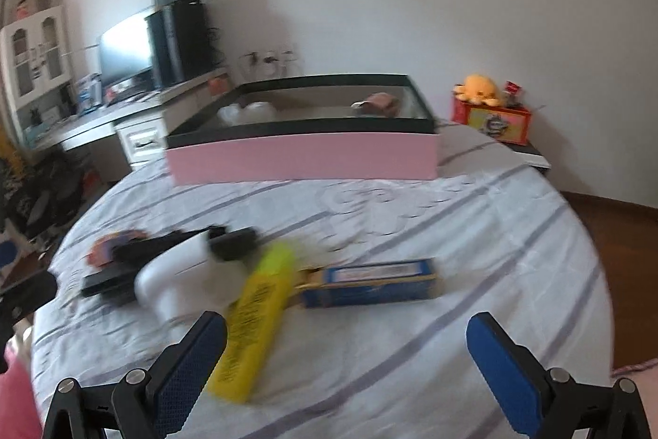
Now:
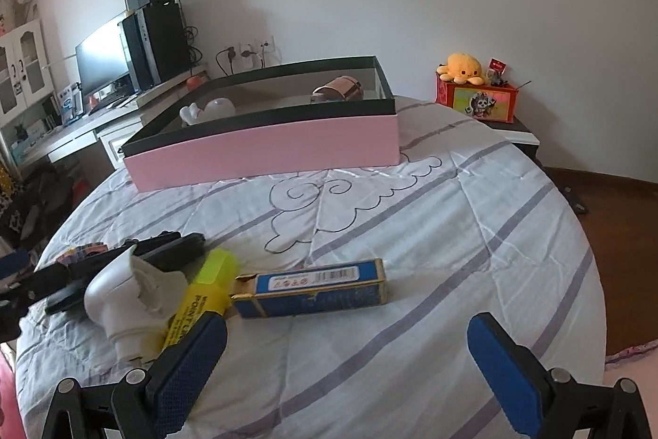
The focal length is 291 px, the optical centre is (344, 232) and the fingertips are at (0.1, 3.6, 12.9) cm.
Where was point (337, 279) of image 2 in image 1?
[399, 273]
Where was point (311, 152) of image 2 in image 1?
[354, 162]
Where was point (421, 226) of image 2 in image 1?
[460, 234]
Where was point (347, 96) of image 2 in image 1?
[385, 112]
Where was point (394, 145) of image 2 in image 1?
[432, 162]
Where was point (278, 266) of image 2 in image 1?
[336, 262]
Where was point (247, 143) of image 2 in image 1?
[291, 148]
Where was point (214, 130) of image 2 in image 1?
[259, 132]
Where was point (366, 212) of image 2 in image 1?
[411, 219]
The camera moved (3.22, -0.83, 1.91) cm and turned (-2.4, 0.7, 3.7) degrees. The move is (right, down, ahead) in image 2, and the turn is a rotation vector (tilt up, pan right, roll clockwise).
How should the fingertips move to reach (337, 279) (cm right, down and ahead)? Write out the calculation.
In image 1: (399, 273)
Lens distortion: small
With the camera's turn undone = (399, 273) rotated by (2.4, -0.7, -3.7) degrees = (397, 257)
Parallax in x = 397 − 337 = 60 px
Pixels from centre = 397 − 344 = 53 px
Depth = (focal length × move right − pixels from centre × move ahead) / parallax = (291 × 3.22 − 53 × 1.91) / 60 = (937.02 − 101.23) / 60 = 835.79 / 60 = 13.9 cm
Right of the camera = (x − centre x) × depth / focal length = (337 − 344) × 13.9 / 291 = -0.3 cm
Down from the camera = (y − centre y) × depth / focal length = (279 − 232) × 13.9 / 291 = 2.2 cm
From the fingertips = (right, down, depth) − fingertips = (-0.3, 2.2, 13.9) − (0.1, 3.6, 12.9) = (-0.4, -1.4, 1.0) cm
If I closed now, would that point be between the fingertips? maybe
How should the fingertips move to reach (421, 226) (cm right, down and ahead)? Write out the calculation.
In image 1: (460, 234)
Lens distortion: too large to triangulate
Depth by eye ≈ 17.9 cm
Right of the camera = (x − centre x) × depth / focal length = (421 − 344) × 17.9 / 291 = 4.7 cm
Down from the camera = (y − centre y) × depth / focal length = (226 − 232) × 17.9 / 291 = -0.4 cm
From the fingertips = (right, down, depth) − fingertips = (4.7, -0.4, 17.9) − (0.1, 3.6, 12.9) = (4.6, -4.0, 5.0) cm
If I closed now, would that point be between the fingertips? no
